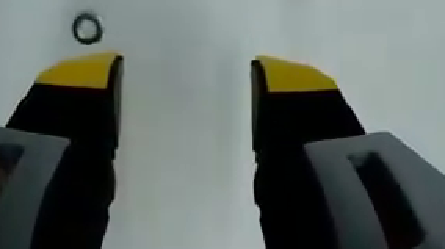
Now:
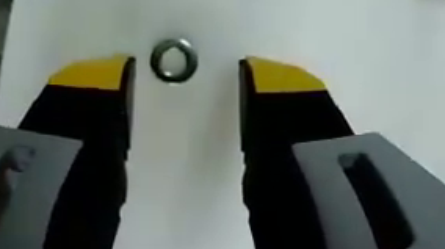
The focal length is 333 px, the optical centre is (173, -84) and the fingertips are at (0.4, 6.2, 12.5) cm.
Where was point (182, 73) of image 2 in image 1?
[91, 38]
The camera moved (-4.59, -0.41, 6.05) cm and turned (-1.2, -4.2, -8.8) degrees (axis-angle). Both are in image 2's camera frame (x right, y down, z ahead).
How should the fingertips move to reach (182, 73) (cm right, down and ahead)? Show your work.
In image 1: (91, 38)
Lens distortion: too large to triangulate
Depth by eye ~ 12.4 cm
Right of the camera ~ 0.3 cm
Down from the camera ~ 6.3 cm
Offset = (right, down, depth) - fingertips = (0.3, 6.3, 12.4) - (0.4, 6.2, 12.5) = (-0.1, 0.1, -0.1) cm
Between the fingers? yes
